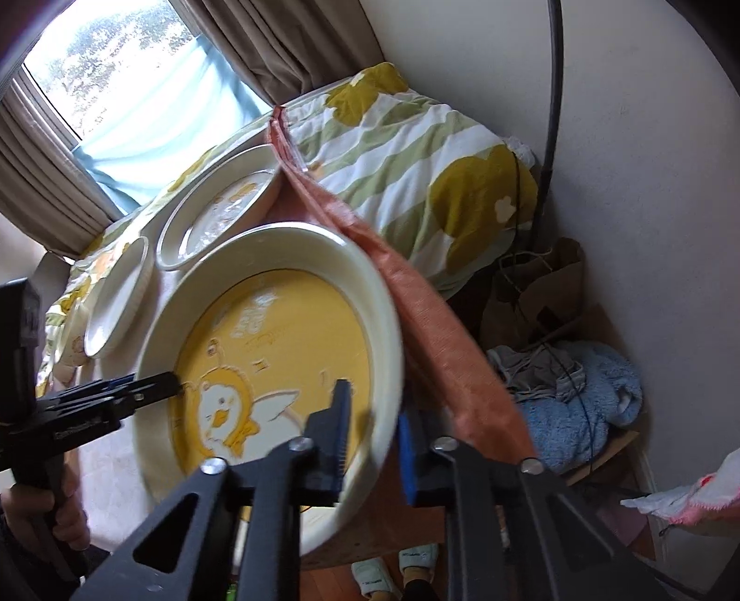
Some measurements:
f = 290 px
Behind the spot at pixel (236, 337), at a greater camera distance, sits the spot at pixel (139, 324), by 8.0 centimetres.
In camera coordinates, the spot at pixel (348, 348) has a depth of 14.2 centimetres.
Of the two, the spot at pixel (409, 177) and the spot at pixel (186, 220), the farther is the spot at pixel (409, 177).
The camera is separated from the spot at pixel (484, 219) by 45.0 centimetres.
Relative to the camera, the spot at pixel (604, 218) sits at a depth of 43.6 centimetres.
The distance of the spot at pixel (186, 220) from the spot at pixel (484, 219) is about 45.0 centimetres.
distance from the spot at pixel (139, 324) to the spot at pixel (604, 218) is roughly 80.8 centimetres
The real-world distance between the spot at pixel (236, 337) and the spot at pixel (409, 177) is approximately 42.2 centimetres.
